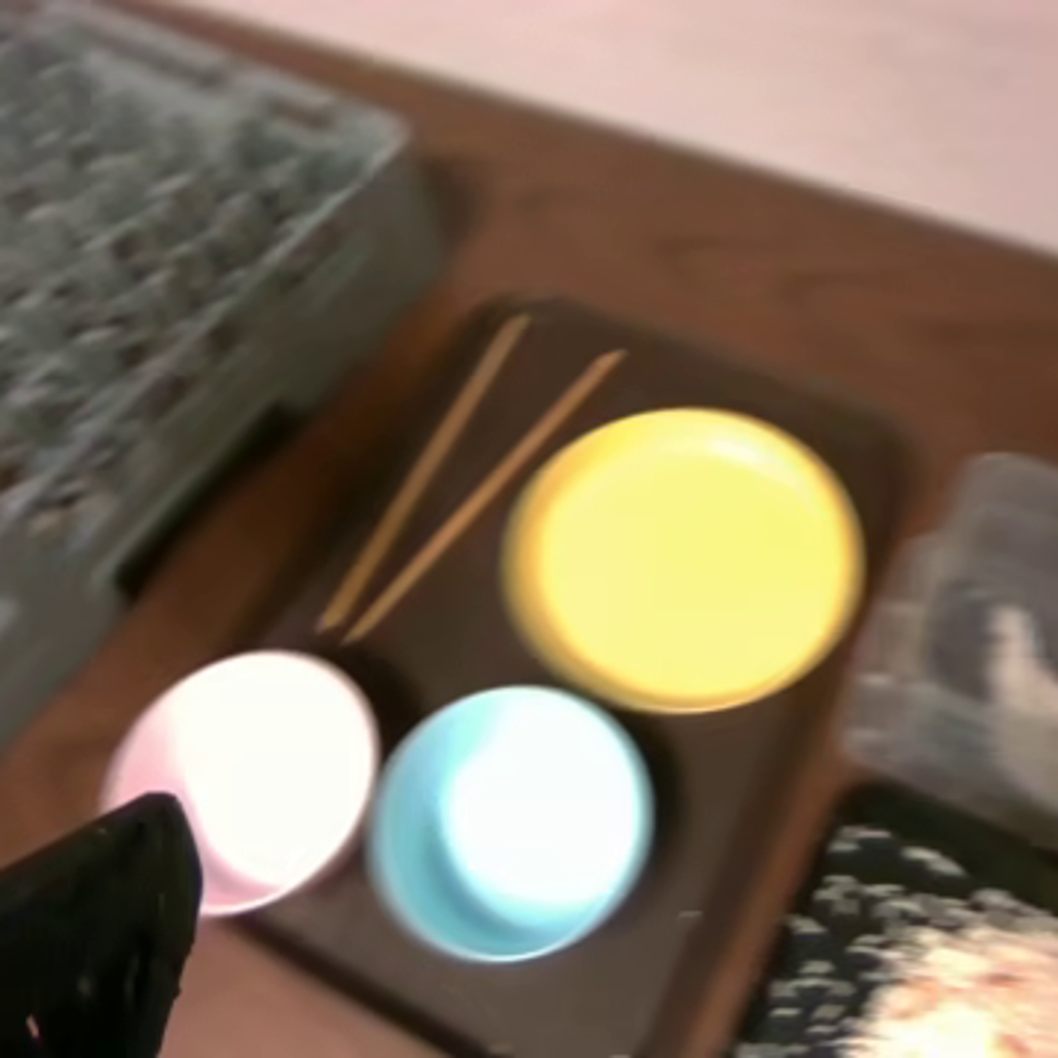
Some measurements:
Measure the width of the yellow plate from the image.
Close to 19.1 centimetres.
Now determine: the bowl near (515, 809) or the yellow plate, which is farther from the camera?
The yellow plate is more distant.
